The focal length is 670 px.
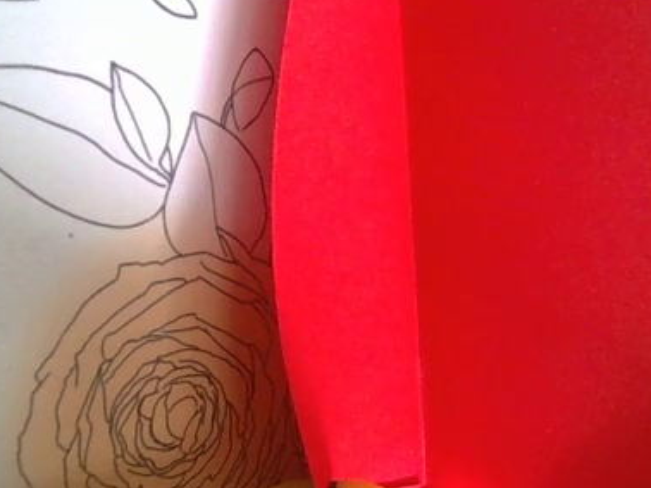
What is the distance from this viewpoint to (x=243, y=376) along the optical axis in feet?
0.28

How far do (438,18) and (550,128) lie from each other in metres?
0.02

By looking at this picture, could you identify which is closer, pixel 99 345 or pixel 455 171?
pixel 99 345

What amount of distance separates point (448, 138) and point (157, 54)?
42 mm

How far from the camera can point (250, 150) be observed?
0.276 feet

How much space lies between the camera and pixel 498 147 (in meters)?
0.09

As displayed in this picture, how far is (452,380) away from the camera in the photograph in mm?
101

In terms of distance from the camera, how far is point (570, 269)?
0.09 metres

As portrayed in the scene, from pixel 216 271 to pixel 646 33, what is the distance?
0.06 metres

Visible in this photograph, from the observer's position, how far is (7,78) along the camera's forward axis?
6.3 centimetres

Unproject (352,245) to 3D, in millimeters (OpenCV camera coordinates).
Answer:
(4, 0, 94)

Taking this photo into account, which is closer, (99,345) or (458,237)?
(99,345)

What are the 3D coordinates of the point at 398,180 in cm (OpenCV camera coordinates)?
(1.1, -0.9, 9.8)

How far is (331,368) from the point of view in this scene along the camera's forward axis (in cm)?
9.2

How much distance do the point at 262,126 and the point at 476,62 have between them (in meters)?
0.03

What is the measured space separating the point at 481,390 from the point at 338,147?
0.04 meters

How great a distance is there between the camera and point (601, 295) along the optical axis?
8.9 centimetres

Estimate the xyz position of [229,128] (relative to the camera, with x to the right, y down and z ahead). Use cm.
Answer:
(-1.2, -1.4, 8.2)

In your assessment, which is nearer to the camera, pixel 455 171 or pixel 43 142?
pixel 43 142

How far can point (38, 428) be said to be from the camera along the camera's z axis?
0.07 metres
